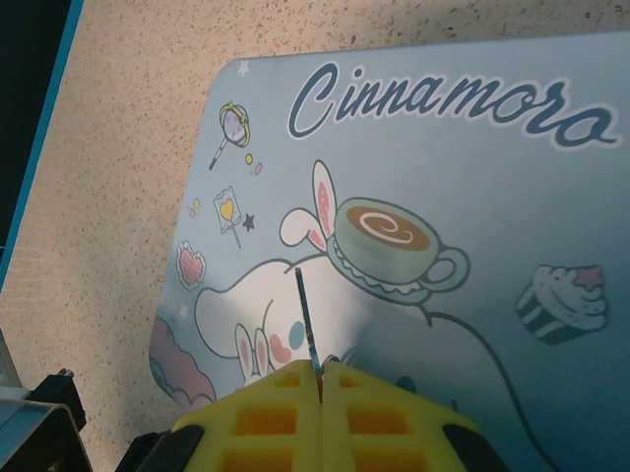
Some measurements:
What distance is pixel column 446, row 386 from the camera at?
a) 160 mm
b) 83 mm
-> b
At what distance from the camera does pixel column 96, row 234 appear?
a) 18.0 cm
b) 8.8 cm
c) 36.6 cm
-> c
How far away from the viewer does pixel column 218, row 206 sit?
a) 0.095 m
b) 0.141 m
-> b
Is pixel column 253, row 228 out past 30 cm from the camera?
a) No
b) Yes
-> a
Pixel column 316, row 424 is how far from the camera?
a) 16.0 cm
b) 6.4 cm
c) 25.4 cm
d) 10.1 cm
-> b
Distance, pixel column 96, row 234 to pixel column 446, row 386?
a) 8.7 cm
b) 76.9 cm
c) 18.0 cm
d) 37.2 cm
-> d
